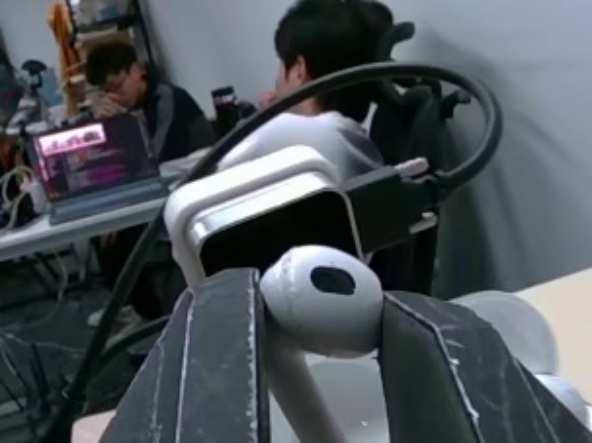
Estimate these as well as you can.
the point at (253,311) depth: 8.3 centimetres.
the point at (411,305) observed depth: 9.3 centimetres.
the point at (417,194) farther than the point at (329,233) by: 3.1 centimetres.
